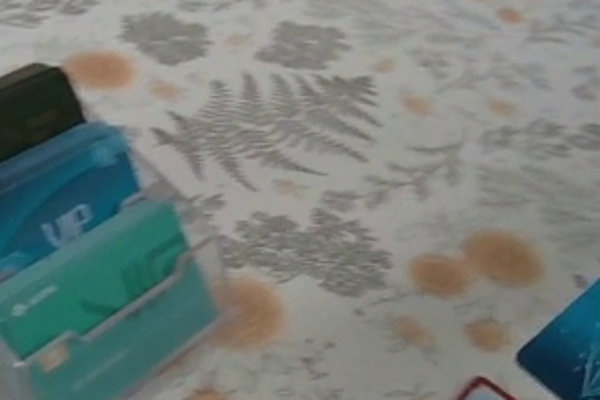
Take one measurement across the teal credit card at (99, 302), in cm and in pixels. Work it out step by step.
Actual size ≈ 6.0 cm
Opposite edges: (67, 246), (144, 378)
Apparent size = sqrt((144 - 67)^2 + (378 - 246)^2) = 153 px
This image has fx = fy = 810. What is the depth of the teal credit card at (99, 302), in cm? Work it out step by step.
Distance from the camera = focal length * actual size / apparent size = 810 * 6.0 / 153 = 31.8 cm
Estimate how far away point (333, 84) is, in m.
0.501
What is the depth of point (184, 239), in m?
0.329
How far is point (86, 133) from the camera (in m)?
0.324
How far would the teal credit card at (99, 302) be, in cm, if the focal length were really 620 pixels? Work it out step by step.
Distance from the camera = focal length * actual size / apparent size = 620 * 6.0 / 153 = 24.3 cm
